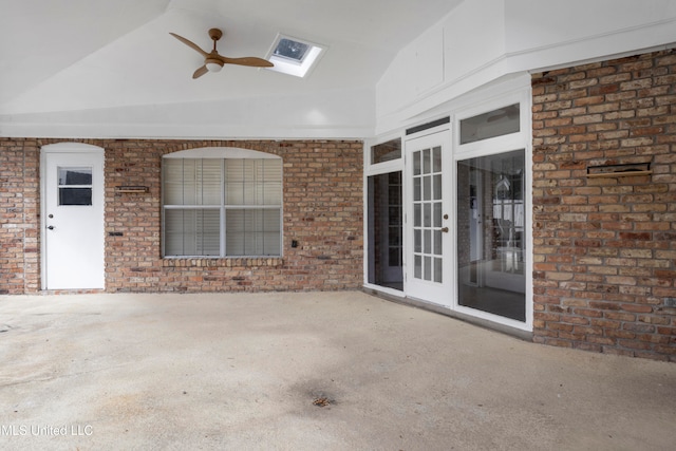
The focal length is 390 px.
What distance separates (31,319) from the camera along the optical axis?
4324 millimetres

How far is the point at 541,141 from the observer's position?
134 inches

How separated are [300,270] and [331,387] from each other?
11.2 ft

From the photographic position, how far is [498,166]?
400 centimetres

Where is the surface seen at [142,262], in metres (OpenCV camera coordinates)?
(-2.91, 0.55, 5.79)

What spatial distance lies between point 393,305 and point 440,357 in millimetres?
1876

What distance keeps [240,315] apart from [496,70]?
367 cm

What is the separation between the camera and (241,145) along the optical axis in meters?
5.93

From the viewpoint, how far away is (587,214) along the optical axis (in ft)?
10.6

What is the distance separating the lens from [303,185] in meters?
5.91

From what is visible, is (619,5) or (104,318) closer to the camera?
(619,5)

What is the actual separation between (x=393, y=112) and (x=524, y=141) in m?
1.99

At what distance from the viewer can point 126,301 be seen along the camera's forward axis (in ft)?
17.1

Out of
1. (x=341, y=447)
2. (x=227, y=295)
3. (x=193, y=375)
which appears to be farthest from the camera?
(x=227, y=295)

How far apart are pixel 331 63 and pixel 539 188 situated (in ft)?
10.3

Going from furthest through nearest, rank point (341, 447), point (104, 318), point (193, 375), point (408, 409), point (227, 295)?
point (227, 295) > point (104, 318) > point (193, 375) > point (408, 409) > point (341, 447)

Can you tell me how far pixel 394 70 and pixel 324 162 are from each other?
164 cm

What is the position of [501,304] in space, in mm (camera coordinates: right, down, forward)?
(1707, 829, 4078)

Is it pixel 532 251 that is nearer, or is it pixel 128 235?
pixel 532 251

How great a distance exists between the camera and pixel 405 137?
5141 mm

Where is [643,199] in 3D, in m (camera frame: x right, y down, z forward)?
(2.38, -0.21, 3.04)

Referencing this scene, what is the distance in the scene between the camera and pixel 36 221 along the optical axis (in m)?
5.67

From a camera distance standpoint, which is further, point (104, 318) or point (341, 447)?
point (104, 318)
